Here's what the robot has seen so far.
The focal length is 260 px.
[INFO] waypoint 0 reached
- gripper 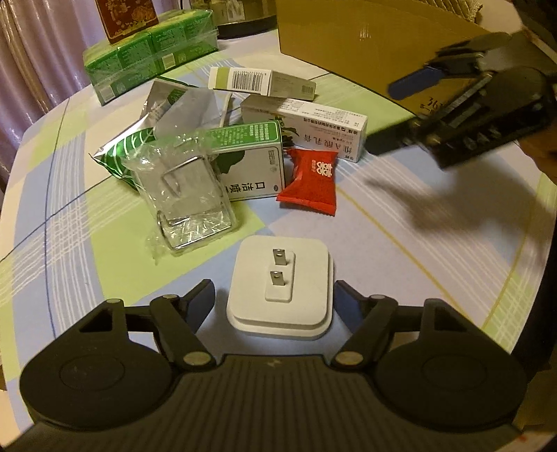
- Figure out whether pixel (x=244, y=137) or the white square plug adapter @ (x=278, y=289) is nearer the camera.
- The white square plug adapter @ (x=278, y=289).
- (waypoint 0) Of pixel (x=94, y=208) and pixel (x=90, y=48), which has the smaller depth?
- Pixel (x=94, y=208).
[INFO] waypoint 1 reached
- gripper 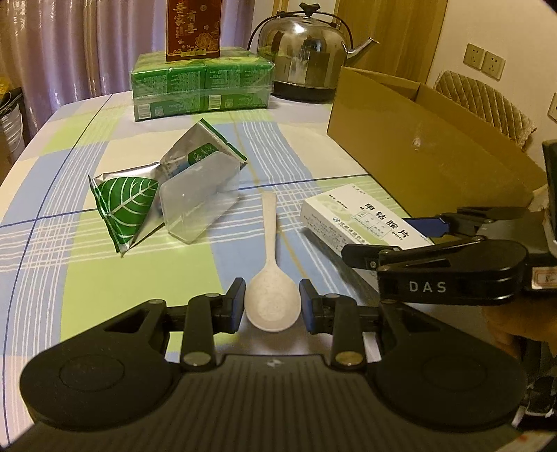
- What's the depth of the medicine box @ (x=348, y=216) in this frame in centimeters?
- Approx. 22.0cm.
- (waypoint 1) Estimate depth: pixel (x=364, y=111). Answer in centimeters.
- Approx. 33.2cm.
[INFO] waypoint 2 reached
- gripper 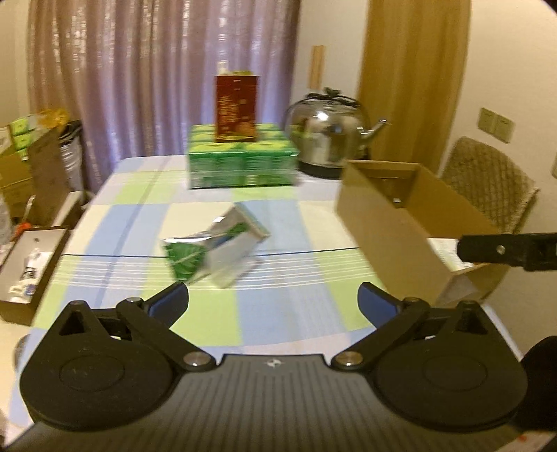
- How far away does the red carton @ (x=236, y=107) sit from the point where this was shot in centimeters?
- Approx. 56.3cm.
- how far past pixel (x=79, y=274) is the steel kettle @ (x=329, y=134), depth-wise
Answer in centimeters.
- Approx. 31.9cm.
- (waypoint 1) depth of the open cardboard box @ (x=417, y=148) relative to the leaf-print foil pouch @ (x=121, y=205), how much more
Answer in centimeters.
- Approx. 4.9cm.
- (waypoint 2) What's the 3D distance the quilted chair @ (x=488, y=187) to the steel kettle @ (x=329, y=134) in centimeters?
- Approx. 61.4cm.
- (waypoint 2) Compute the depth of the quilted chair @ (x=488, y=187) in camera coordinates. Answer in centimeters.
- Approx. 68.3cm.
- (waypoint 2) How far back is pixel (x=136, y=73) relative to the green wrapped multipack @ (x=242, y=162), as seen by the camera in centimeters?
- Approx. 55.7cm.
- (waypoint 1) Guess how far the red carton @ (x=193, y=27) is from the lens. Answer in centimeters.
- Approx. 35.9cm.
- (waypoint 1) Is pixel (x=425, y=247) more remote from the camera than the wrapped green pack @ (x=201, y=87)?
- No.
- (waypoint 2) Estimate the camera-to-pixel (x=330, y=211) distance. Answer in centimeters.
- Approx. 58.3cm.
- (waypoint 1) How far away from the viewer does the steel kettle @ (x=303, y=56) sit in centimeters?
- Approx. 49.3cm.
